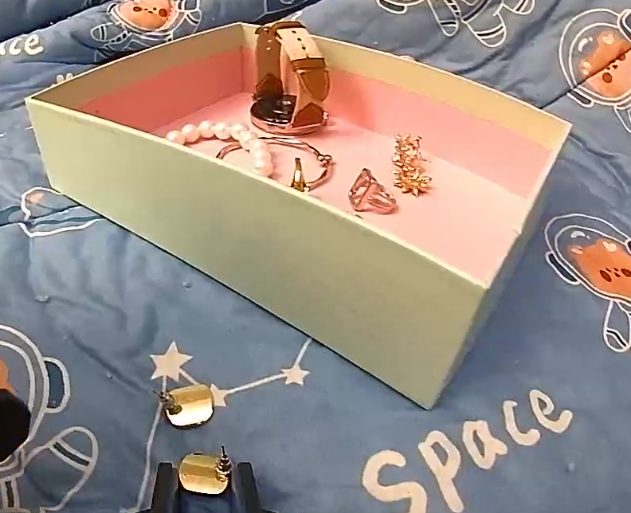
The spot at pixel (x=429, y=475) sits 4.8in from the camera.
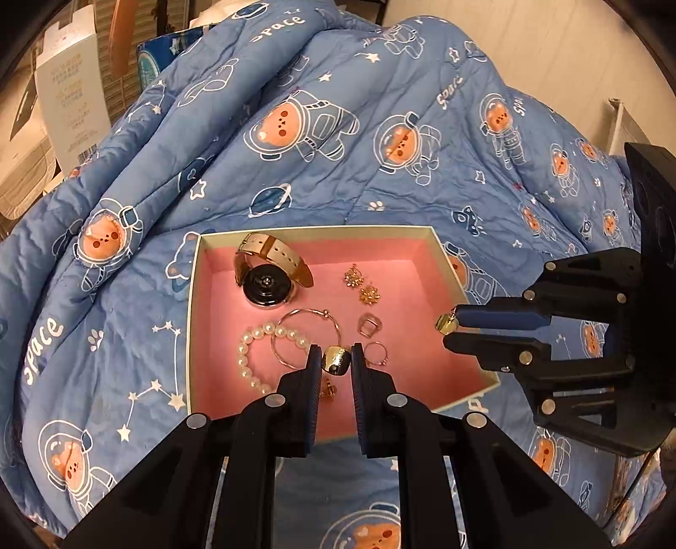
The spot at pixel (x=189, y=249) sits 8.3in from the camera.
